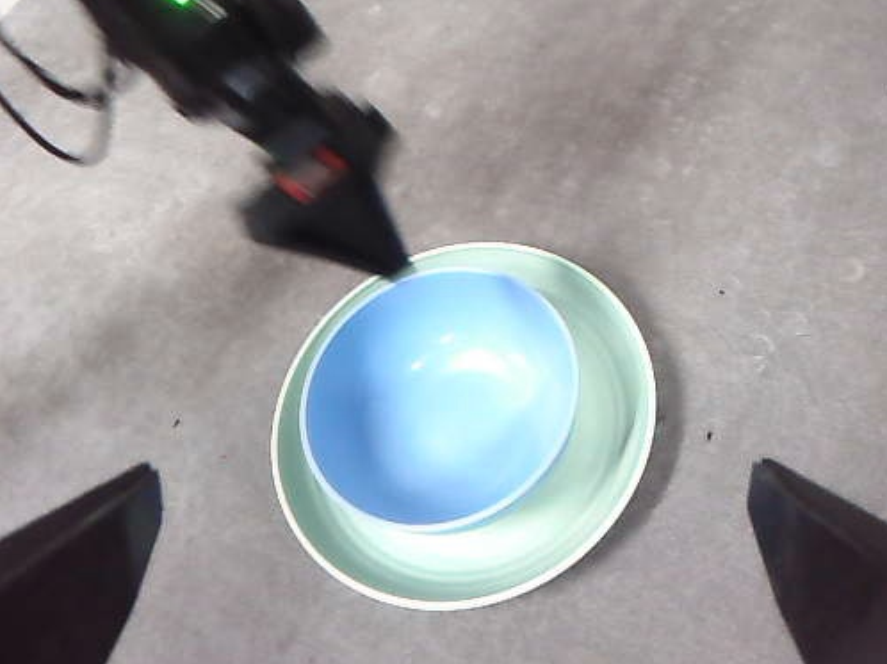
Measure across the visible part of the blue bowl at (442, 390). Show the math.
Physical span ≈ 12.7 cm
Opposite edges: (439, 271), (439, 529)
Span in the image = 529 - 271 = 258 px
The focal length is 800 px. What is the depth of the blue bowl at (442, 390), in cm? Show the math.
Distance from the camera = focal length · physical span / span in the image = 800 · 12.7 / 258 = 39.4 cm
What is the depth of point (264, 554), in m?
0.42
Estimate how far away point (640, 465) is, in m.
0.36
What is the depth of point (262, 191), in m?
0.32
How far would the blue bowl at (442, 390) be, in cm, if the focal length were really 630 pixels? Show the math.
Distance from the camera = focal length · physical span / span in the image = 630 · 12.7 / 258 = 31.0 cm
